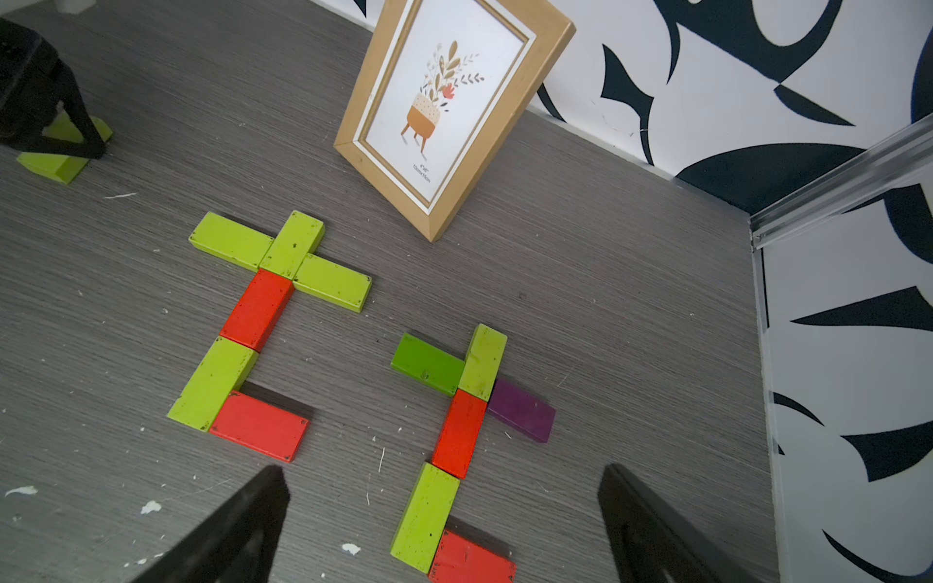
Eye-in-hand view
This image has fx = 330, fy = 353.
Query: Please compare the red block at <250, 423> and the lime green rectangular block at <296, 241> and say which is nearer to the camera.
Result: The red block is nearer.
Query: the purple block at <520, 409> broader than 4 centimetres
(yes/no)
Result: No
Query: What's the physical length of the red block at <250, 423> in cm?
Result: Looks like 6.0 centimetres.
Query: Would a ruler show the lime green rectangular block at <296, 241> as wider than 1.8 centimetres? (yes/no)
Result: Yes
